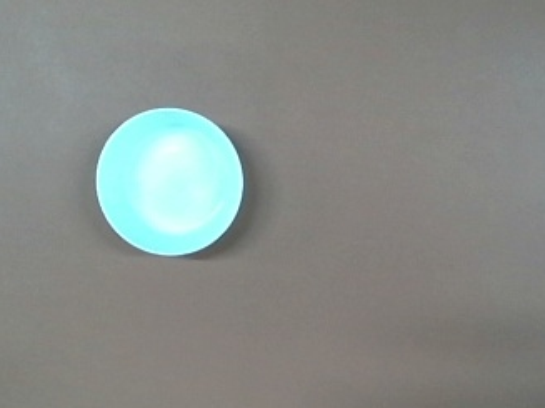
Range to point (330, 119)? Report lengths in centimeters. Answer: 56.3 centimeters
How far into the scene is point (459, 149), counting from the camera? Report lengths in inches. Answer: 22.2 inches
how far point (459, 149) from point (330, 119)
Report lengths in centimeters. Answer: 11.4 centimeters
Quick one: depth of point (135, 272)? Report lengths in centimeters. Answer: 57.2 centimeters
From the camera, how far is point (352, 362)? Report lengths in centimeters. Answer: 57.3 centimeters
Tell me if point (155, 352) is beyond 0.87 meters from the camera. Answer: no
